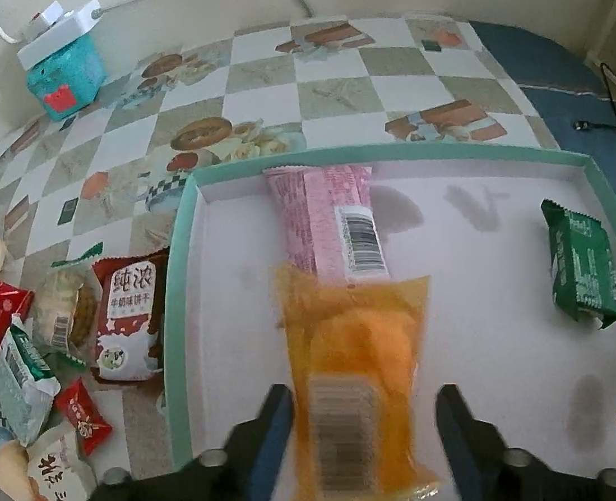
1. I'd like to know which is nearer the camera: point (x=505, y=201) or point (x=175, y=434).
point (x=175, y=434)
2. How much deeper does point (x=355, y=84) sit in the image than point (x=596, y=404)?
~5.8 inches
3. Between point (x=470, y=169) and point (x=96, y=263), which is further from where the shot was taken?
point (x=470, y=169)
